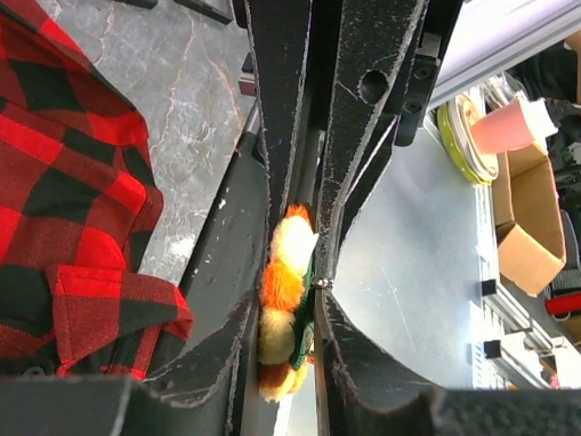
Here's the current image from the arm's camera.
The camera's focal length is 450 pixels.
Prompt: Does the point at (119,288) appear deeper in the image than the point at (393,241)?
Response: Nope.

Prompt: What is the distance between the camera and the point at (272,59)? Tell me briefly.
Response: Roughly 129 mm from the viewpoint.

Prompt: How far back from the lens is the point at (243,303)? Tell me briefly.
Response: 125 mm from the camera.

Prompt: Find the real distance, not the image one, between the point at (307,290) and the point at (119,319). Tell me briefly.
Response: Looks like 173 mm.

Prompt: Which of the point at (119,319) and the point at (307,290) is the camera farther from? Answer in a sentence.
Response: The point at (119,319) is further.

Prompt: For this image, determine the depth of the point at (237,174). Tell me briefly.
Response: Somewhere near 426 mm.

